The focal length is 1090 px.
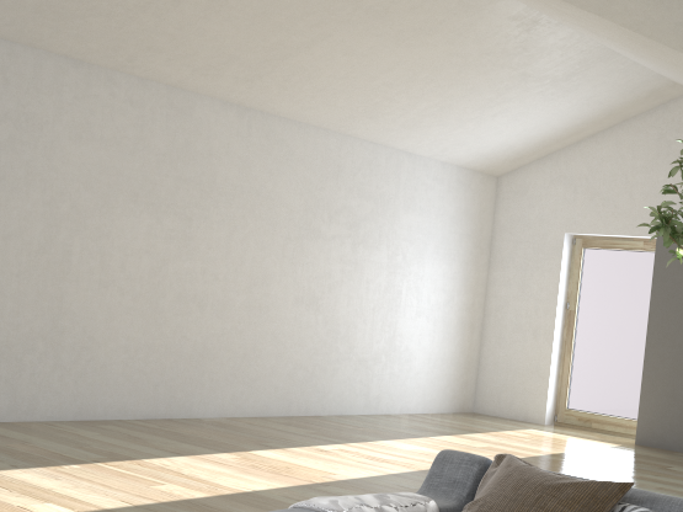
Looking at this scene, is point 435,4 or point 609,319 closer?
point 435,4

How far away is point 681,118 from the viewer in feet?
36.8

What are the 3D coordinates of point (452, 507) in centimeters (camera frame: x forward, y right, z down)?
(351, 36, 82)

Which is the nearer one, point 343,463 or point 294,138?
point 343,463

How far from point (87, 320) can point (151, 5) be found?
2.49 m

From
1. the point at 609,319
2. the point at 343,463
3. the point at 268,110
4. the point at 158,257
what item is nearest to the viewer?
the point at 343,463

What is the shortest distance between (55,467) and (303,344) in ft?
13.6

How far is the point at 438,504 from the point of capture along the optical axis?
3.51 metres

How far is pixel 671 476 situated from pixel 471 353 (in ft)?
13.5

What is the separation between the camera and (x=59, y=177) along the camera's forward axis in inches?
336

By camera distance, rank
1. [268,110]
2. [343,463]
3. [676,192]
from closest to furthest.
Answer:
[676,192] → [343,463] → [268,110]

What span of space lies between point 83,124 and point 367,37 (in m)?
2.34

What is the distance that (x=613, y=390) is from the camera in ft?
38.2

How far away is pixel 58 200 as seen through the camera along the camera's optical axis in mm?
8532

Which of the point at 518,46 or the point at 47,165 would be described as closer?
the point at 47,165

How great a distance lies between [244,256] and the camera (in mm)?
9923

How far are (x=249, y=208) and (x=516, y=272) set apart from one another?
3814 mm

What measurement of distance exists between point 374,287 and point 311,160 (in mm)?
1563

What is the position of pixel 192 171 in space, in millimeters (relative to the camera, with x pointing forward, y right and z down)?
(9453, -1252, -709)

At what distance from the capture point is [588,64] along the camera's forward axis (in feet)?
33.3

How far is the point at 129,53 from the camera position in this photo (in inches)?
340

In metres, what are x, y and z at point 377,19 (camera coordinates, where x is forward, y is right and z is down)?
(8.70, 0.29, -1.86)

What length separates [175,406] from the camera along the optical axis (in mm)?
9433
